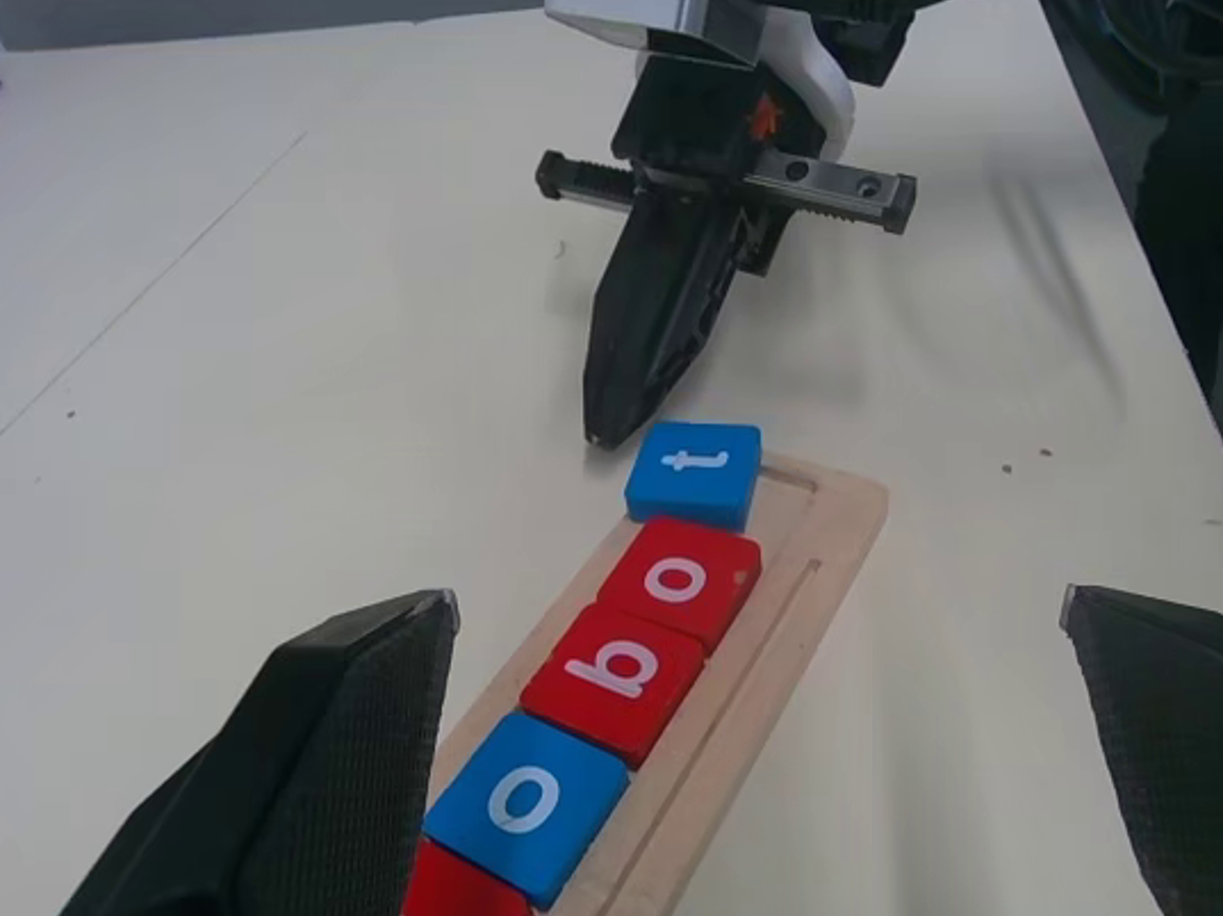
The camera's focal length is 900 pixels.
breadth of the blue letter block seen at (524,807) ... 1.3 in.
